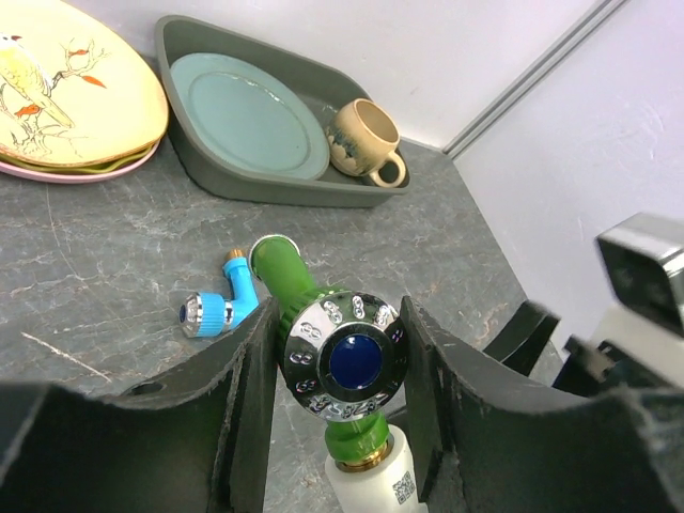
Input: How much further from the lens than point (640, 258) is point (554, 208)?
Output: 24.9 in
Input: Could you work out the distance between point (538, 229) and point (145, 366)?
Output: 29.0 in
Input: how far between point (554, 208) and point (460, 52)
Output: 13.3 in
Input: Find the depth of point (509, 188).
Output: 34.1 in
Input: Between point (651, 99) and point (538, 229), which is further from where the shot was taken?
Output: point (538, 229)
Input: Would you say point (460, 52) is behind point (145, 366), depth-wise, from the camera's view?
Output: yes
